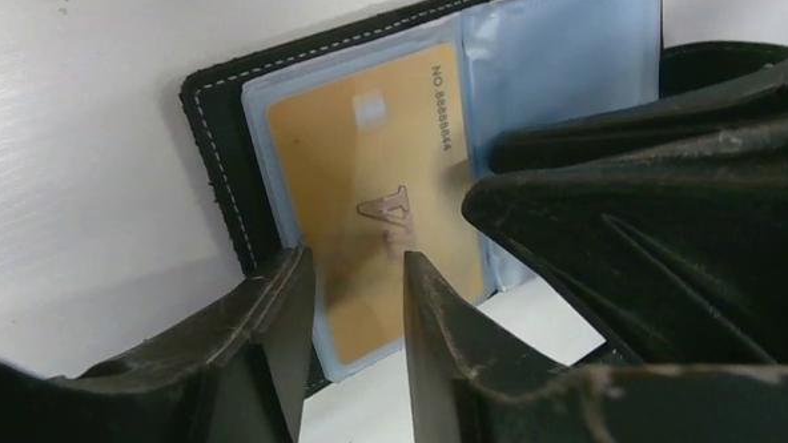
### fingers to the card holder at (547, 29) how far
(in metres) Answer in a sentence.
From the end effector fingertips to the card holder at (547, 29) it is 0.088 m.

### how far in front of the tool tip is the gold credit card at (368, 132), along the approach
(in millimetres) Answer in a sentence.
The approach-axis offset between the TCP and the gold credit card at (368, 132) is 28 mm.

